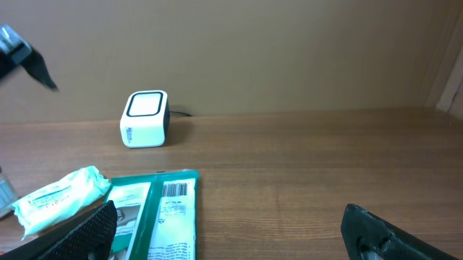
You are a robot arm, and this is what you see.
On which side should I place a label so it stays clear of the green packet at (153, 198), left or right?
right
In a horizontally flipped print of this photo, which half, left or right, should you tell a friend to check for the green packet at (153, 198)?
right
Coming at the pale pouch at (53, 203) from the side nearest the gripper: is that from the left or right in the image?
right
